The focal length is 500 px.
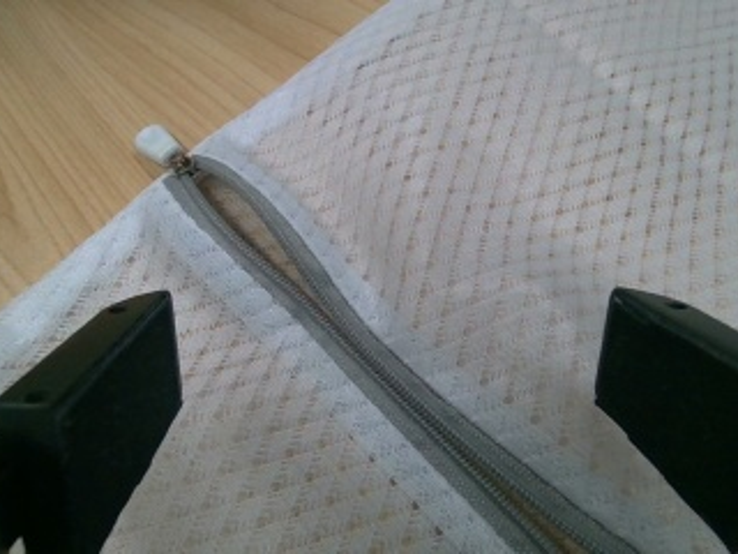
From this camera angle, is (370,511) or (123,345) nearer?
(123,345)

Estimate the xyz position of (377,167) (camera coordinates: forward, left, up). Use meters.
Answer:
(0.145, -0.002, 0.032)

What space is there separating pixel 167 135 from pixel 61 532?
120 mm

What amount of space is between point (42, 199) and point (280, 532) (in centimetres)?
11.6

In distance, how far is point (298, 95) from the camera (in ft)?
0.515

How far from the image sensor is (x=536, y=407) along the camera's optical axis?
4.64 inches

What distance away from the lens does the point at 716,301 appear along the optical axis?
0.432ft

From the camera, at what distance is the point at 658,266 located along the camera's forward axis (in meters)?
0.135

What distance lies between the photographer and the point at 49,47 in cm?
16.8

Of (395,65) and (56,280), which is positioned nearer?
(56,280)

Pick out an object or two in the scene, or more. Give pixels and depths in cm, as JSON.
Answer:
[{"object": "grey zipper", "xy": [340, 312], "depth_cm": 12.8}]

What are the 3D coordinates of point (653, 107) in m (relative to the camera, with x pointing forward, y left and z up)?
(0.157, -0.087, 0.052)

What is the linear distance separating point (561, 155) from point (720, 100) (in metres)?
0.057

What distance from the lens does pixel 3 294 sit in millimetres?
131

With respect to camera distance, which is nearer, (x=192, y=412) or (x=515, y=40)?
(x=192, y=412)

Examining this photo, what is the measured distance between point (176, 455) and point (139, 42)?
0.140 metres

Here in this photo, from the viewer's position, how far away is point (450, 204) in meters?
0.141

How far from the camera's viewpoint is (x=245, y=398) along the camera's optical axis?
11.9cm
